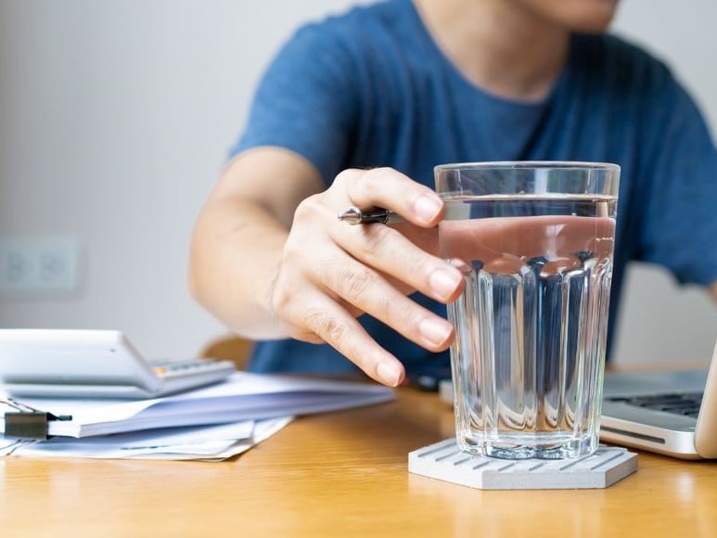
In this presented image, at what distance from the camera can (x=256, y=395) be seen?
2.38ft

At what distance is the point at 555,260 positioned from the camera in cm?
52

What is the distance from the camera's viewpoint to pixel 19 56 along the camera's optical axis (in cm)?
175

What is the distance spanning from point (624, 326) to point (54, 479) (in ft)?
5.32

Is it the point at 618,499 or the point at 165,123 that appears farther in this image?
the point at 165,123

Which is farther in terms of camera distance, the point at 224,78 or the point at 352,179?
the point at 224,78

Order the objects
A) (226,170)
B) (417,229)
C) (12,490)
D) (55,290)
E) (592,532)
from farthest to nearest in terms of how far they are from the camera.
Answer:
(55,290)
(226,170)
(417,229)
(12,490)
(592,532)

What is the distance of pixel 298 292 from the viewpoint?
63 centimetres

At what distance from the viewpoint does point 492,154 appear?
1.37 meters

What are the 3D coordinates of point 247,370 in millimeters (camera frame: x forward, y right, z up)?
(1405, -174, -159)

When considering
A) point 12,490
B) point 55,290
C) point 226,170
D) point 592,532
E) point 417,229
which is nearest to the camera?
point 592,532

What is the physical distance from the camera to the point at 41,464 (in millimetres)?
573

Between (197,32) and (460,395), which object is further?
(197,32)

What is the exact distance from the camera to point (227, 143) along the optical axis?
1.81 metres

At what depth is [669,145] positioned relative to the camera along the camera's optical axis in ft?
4.85

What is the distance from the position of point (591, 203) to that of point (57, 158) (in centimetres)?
146

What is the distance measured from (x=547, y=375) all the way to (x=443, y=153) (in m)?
0.86

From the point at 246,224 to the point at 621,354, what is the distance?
1293 millimetres

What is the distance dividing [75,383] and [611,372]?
2.21ft

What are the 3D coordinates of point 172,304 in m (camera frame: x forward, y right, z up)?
(1.80, -0.37, -0.07)

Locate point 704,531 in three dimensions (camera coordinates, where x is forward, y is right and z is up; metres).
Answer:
(0.43, 0.17, -0.13)

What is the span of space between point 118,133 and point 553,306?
55.6 inches

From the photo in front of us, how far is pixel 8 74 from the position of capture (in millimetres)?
1747
